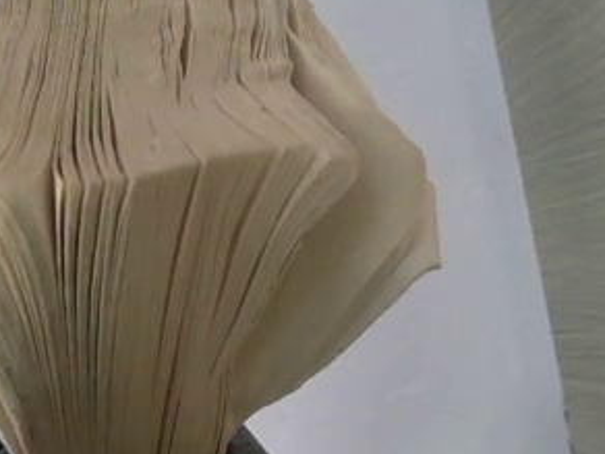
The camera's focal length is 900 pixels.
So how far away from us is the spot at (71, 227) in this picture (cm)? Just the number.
9.3
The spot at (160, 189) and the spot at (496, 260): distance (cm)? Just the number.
75.4
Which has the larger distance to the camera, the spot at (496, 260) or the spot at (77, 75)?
spot at (496, 260)
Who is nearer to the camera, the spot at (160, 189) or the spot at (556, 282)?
spot at (160, 189)
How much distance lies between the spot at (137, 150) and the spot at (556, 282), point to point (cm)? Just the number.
65.0
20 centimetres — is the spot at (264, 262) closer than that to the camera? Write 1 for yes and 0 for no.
1
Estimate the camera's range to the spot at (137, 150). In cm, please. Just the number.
9.6
